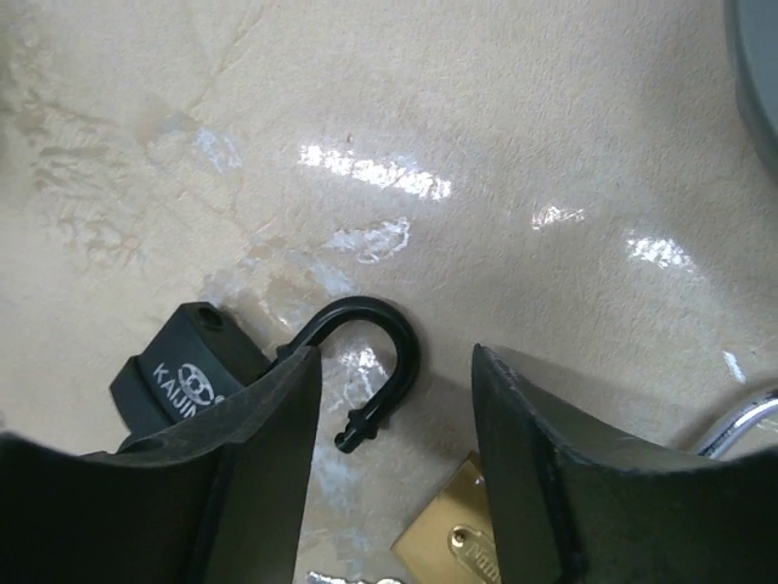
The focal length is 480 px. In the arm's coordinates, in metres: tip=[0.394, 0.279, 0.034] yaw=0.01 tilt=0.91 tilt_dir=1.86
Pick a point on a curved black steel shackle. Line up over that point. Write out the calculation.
Curved black steel shackle: at (349, 309)
Spot straight below the gripper: (407, 351)
Offset right in the picture ≈ -0.020 m
Offset up in the picture ≈ 0.014 m
Picture right, in the arm's axes = (cos(yaw), sin(yaw)) = (cos(0.01), sin(0.01)) = (1.000, 0.010)
Picture up, in the arm's axes = (-sin(yaw), cos(yaw)) = (-0.010, 1.000)
Move = offset right × picture right + offset up × picture up = -0.020 × (1.000, 0.010) + 0.014 × (-0.010, 1.000) = (-0.020, 0.014) m
Target = tip + move = (0.394, 0.279) + (-0.020, 0.014) = (0.374, 0.293) m
Length of the move = √((-0.020)² + 0.014²) = 0.024 m
Lined up to begin with (within 0.02 m)? 0.024 ≥ 0.02, so no
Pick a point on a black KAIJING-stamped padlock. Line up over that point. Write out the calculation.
Black KAIJING-stamped padlock: at (201, 359)
Spot straight below the gripper: (407, 351)
Offset right in the picture ≈ -0.069 m
Offset up in the picture ≈ -0.003 m
Picture right, in the arm's axes = (cos(yaw), sin(yaw)) = (cos(0.01), sin(0.01)) = (1.000, 0.010)
Picture up, in the arm's axes = (-sin(yaw), cos(yaw)) = (-0.010, 1.000)
Move = offset right × picture right + offset up × picture up = -0.069 × (1.000, 0.010) + (-0.003) × (-0.010, 1.000) = (-0.069, -0.004) m
Target = tip + move = (0.394, 0.279) + (-0.069, -0.004) = (0.325, 0.275) m
Length of the move = √((-0.069)² + (-0.004)²) = 0.069 m
Lined up to begin with (within 0.02 m)? 0.069 ≥ 0.02, so no
